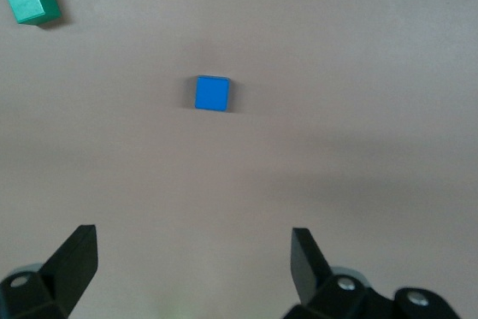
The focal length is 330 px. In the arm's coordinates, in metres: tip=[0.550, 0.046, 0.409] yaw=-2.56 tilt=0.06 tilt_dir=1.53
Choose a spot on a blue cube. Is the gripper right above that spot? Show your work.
Blue cube: pixel (212, 93)
Where the gripper would land: (219, 109)
Gap right in the picture: about -0.009 m
Gap up in the picture: about 0.034 m
Picture right, in the arm's axes = (cos(yaw), sin(yaw)) = (cos(-2.56), sin(-2.56)) = (-0.836, -0.549)
Picture up, in the arm's axes = (-sin(yaw), cos(yaw)) = (0.549, -0.836)
Move = gap right * picture right + gap up * picture up = -0.009 * (-0.836, -0.549) + 0.034 * (0.549, -0.836) = (0.026, -0.023) m
Target = tip + move = (0.550, 0.046) + (0.026, -0.023) = (0.576, 0.023) m
Distance to move = sqrt(0.026^2 + (-0.023)^2) = 0.035 m
Lined up (within 0.02 m)? 0.035 >= 0.02, so no
